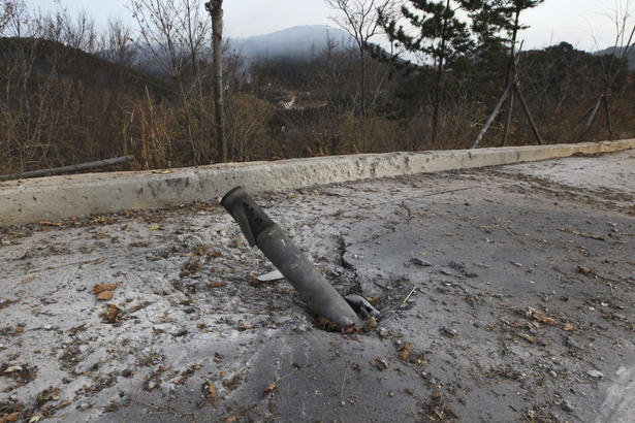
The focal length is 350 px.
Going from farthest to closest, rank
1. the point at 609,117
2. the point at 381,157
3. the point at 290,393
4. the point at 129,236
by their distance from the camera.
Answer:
the point at 609,117 → the point at 381,157 → the point at 129,236 → the point at 290,393

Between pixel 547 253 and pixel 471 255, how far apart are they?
49cm

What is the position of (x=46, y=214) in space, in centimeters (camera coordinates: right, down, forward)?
(-172, 2, 223)

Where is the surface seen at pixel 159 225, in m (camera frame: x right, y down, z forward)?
(-1.01, 0.09, 2.25)

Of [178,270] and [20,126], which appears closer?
[178,270]

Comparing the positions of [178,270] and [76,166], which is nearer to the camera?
[178,270]

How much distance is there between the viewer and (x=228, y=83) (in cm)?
673

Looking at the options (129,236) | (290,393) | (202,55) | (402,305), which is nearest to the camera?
(290,393)

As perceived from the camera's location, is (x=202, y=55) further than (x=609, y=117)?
No

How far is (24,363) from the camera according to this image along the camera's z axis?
3.55 feet

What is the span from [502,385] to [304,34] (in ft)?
84.0

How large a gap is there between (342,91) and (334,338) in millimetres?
16189

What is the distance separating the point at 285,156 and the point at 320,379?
5.50 metres

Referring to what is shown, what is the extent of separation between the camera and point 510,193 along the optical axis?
3.40m

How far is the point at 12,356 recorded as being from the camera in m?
1.10

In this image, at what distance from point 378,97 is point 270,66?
7807mm

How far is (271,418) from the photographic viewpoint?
989 millimetres

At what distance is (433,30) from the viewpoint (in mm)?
12305

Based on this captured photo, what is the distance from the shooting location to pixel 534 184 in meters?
3.86

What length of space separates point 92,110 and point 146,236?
212 inches

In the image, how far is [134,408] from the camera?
0.98 meters

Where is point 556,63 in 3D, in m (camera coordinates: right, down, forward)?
(11.19, -6.95, 16.50)

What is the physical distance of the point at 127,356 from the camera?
1150mm
